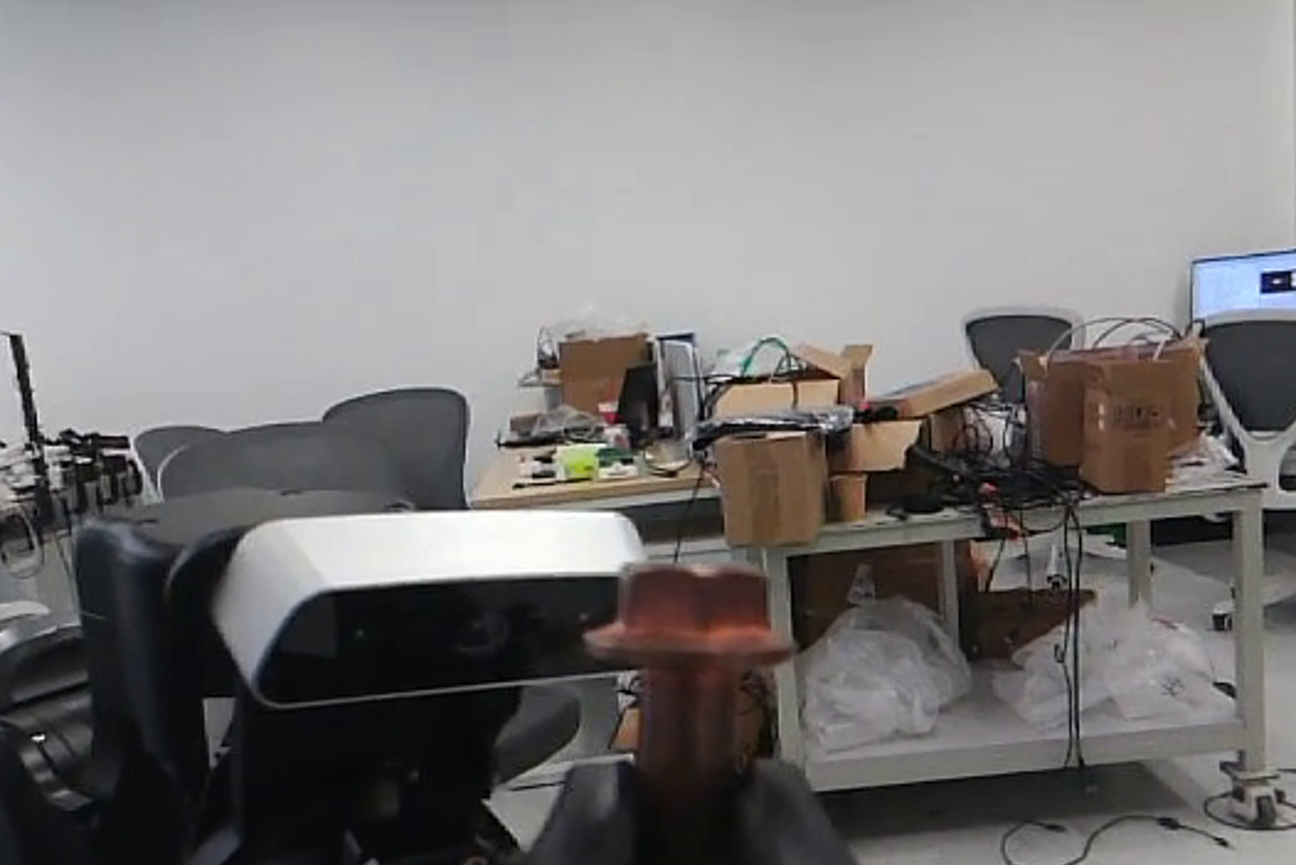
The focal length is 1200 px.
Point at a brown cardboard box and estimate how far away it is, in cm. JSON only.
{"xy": [592, 365], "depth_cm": 361.8}
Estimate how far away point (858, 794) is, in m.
2.504
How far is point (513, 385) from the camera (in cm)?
368.6
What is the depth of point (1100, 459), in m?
2.231
